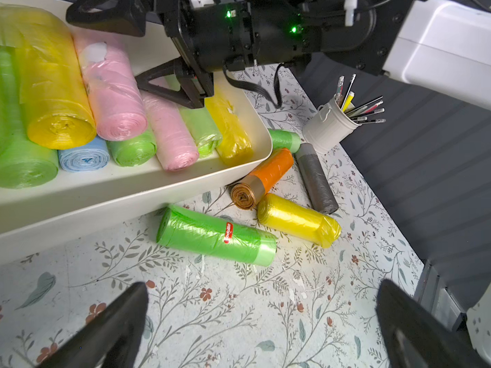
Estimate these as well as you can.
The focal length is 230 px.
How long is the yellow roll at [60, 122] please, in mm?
135
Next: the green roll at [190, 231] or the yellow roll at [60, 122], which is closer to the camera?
yellow roll
